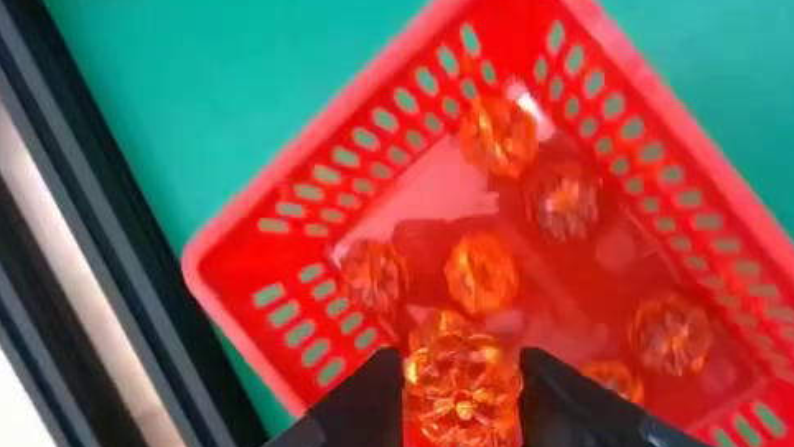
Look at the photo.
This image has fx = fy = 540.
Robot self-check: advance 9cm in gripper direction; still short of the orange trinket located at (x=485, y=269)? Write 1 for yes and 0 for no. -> 0
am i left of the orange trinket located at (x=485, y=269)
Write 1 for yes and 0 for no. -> 1
